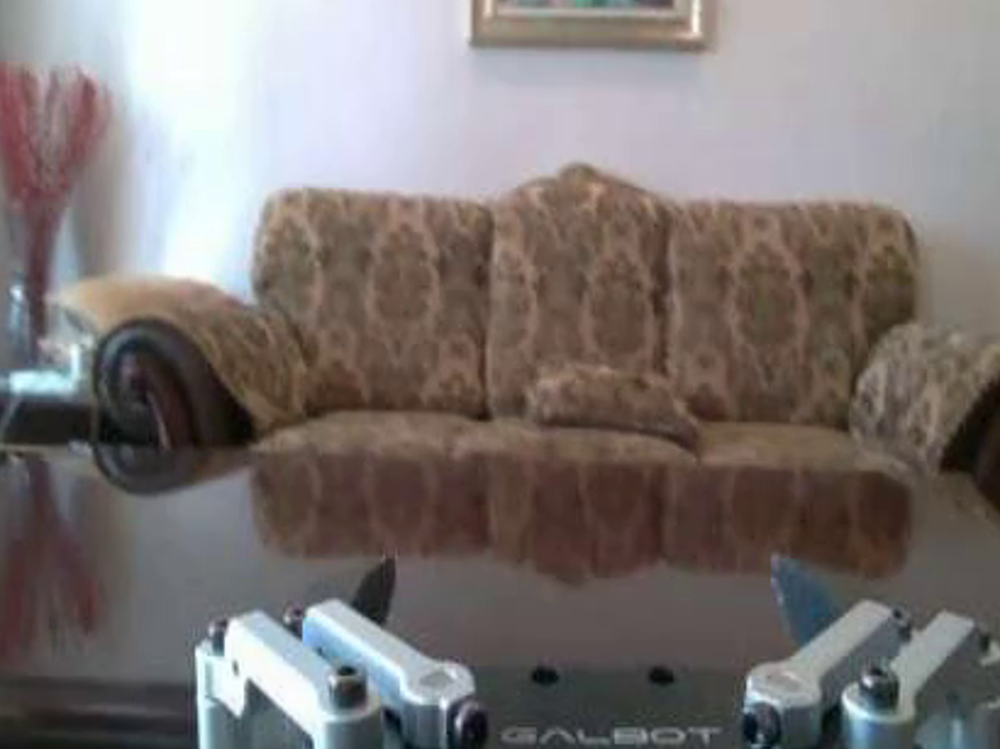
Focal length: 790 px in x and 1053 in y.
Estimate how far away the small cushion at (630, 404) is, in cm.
195.8
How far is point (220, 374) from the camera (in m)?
1.883
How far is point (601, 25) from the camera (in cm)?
271.7
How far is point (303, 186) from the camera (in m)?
2.780
